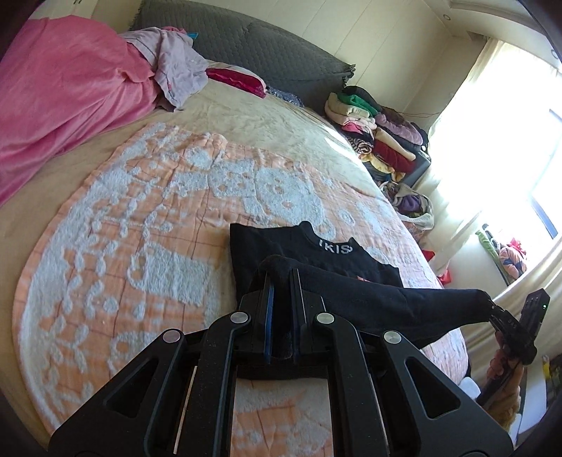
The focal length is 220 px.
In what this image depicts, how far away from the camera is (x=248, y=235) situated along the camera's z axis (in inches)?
12.62

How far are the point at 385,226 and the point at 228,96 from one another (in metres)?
0.96

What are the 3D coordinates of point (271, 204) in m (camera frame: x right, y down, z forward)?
(-0.019, -0.041, 0.449)

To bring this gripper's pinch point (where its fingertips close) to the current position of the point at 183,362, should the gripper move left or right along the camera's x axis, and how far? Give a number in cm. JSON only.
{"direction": "left", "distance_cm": 3.3}

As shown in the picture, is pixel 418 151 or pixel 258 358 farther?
pixel 418 151

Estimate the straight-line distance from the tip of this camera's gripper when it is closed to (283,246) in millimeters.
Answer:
225

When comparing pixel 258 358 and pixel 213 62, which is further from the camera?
pixel 213 62

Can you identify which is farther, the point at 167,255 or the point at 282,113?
the point at 282,113

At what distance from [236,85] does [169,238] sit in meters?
1.32

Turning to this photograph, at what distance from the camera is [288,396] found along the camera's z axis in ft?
0.64

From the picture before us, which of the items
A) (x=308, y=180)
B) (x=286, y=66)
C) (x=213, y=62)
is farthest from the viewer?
(x=286, y=66)

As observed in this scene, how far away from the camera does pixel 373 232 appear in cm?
59.4

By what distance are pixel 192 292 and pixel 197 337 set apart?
0.19m

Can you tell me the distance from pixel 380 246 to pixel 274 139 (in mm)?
529

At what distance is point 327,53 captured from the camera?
1613 millimetres

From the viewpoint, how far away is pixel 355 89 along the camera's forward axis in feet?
4.94

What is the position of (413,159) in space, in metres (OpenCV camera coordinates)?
(1.247, -0.612, 1.696)

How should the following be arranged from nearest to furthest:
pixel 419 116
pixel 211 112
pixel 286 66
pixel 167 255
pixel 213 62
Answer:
1. pixel 167 255
2. pixel 211 112
3. pixel 213 62
4. pixel 286 66
5. pixel 419 116

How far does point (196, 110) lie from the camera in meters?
0.66

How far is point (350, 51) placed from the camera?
5.412ft

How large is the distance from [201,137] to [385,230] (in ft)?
2.03

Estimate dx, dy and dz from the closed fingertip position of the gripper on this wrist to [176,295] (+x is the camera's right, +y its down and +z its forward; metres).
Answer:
(-0.125, 0.051, 0.098)

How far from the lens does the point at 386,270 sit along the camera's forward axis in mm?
456

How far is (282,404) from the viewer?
0.18 m

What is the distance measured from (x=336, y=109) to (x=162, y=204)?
1.81 metres

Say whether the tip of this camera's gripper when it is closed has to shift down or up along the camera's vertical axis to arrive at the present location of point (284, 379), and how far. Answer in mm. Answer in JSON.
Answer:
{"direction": "down", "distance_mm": 150}

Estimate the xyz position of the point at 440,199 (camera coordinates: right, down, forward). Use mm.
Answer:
(1428, -224, 1544)
